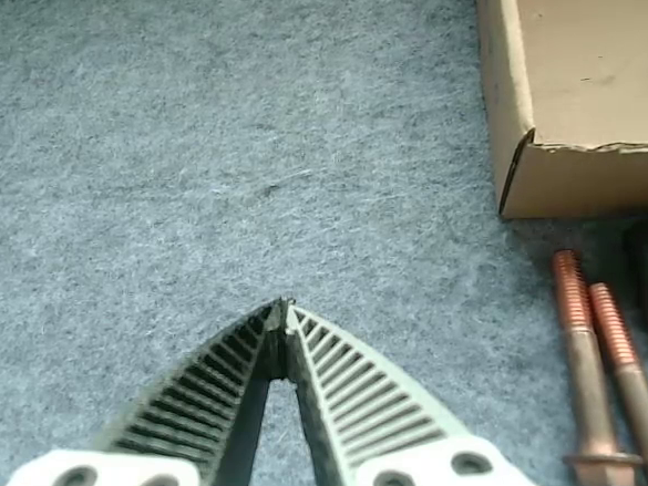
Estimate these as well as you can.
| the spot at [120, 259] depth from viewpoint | 216 millimeters |
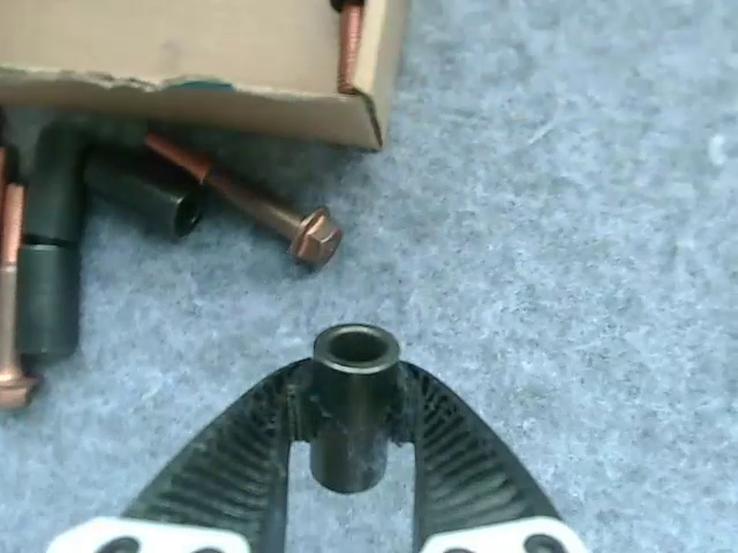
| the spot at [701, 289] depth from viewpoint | 162 millimeters |
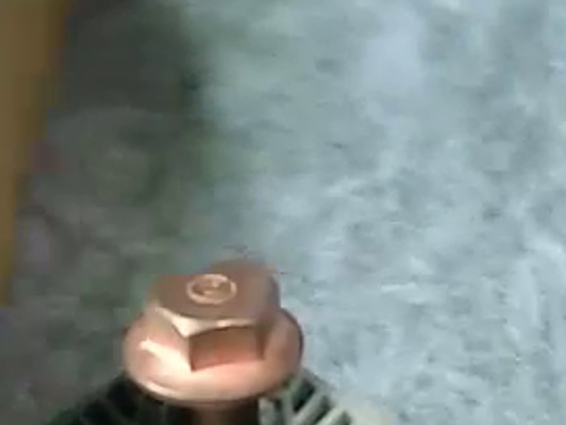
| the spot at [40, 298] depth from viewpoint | 192 millimeters |
